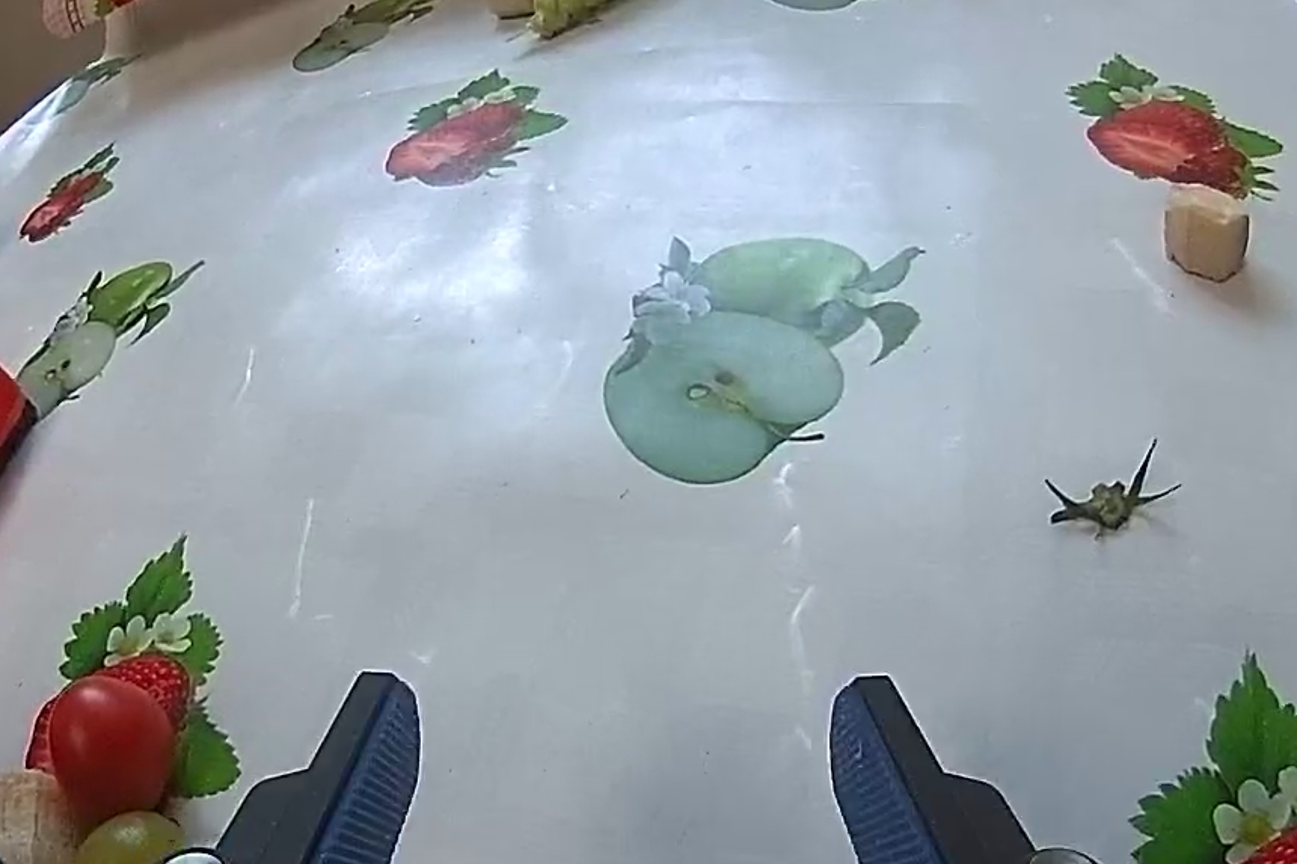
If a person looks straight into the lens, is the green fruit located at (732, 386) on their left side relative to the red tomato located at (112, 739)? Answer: Yes.
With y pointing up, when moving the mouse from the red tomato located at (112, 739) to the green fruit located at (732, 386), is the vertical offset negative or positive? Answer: Positive.
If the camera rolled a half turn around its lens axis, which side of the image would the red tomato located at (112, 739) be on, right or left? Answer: Right.
